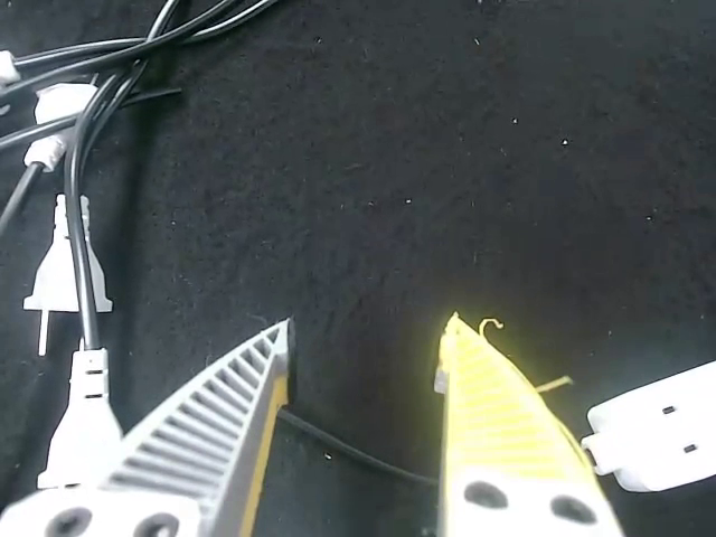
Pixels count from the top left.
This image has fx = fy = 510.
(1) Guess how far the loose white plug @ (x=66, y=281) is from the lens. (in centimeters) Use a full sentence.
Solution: The loose white plug @ (x=66, y=281) is at a depth of 16.0 centimeters.
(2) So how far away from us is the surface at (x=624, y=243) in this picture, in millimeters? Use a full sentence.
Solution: The depth of the surface at (x=624, y=243) is 198 millimeters.
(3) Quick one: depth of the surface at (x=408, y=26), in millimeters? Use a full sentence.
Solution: The surface at (x=408, y=26) is at a depth of 235 millimeters.
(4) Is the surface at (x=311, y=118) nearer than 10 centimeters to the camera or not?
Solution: Nope.
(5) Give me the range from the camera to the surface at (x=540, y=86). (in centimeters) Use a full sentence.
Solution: The surface at (x=540, y=86) is at a depth of 22.6 centimeters.
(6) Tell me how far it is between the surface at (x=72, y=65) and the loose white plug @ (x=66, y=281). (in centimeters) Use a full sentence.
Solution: A straight line from the surface at (x=72, y=65) to the loose white plug @ (x=66, y=281) would be 8.9 centimeters long.
